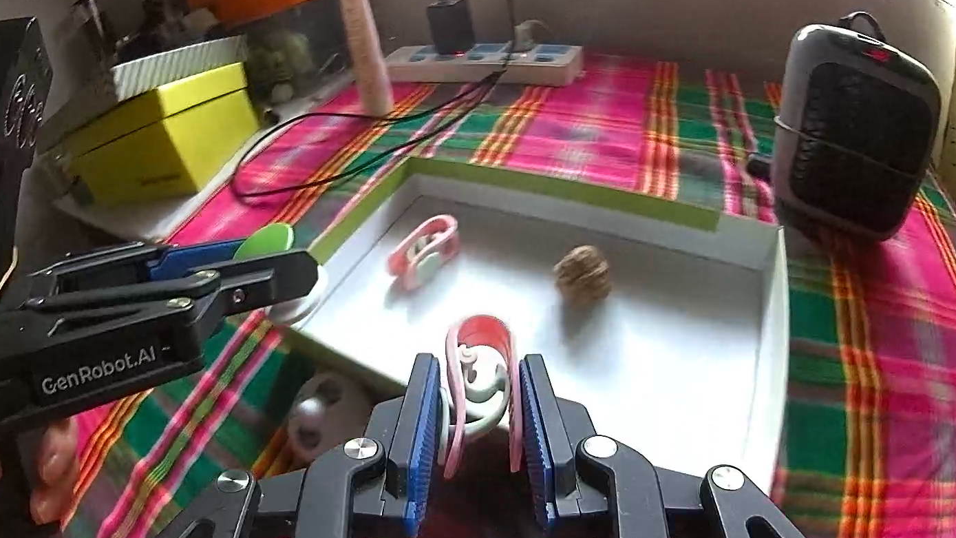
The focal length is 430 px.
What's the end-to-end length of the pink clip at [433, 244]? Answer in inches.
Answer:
1.8 inches.
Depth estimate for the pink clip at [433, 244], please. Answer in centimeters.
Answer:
24.0 centimeters.
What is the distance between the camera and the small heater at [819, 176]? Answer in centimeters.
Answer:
20.1 centimeters.
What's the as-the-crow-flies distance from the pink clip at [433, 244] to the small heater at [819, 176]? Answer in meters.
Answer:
0.252 meters.
